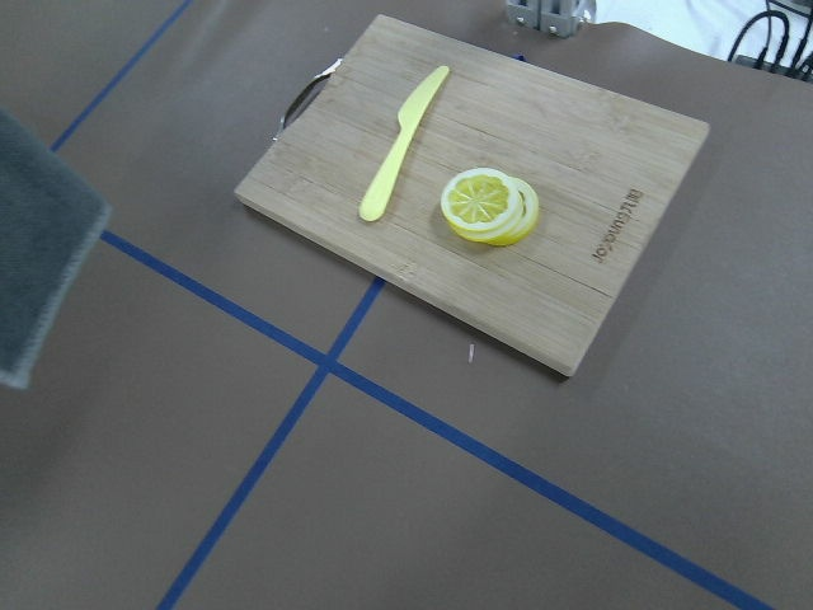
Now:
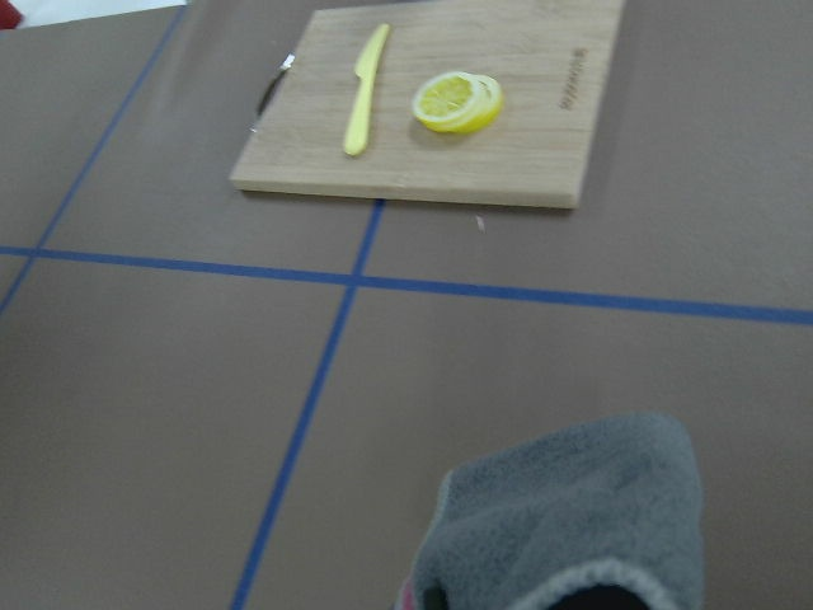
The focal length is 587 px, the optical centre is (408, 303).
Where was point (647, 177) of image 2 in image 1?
[651, 370]
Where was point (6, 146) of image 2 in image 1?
[15, 40]
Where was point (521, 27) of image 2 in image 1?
[585, 133]
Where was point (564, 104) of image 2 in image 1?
[597, 253]
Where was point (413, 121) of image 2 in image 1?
[438, 207]
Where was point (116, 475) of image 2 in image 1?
[42, 482]
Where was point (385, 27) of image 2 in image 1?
[444, 70]
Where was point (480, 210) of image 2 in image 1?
[476, 336]
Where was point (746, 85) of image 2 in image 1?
[787, 304]
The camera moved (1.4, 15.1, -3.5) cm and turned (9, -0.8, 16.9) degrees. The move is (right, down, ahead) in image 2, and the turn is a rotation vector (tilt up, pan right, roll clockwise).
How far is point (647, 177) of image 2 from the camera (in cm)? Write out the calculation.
Match in image 1: (651, 370)
Lens distortion: small
With the camera's turn undone = (651, 370) rotated by (-9, 0.8, -16.9) degrees = (689, 387)
Parallax in y = 387 - 177 = 210 px
Pixels from centre = 387 - 303 = 84 px
Depth = (focal length * move down - pixels from centre * move ahead) / parallax = (587 * 15.1 - 84 * (-3.5)) / 210 = (8863.7 - (-294)) / 210 = 9157.7 / 210 = 43.6 cm
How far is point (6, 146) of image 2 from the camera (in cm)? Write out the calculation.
Match in image 1: (15, 40)
Lens distortion: small
With the camera's turn undone = (15, 40) rotated by (-9, 0.8, -16.9) degrees = (-1, 260)
Parallax in y = 260 - 146 = 114 px
Pixels from centre = 260 - 303 = -43 px
Depth = (focal length * move down - pixels from centre * move ahead) / parallax = (587 * 15.1 - (-43) * (-3.5)) / 114 = (8863.7 - 150.5) / 114 = 8713.2 / 114 = 76.4 cm
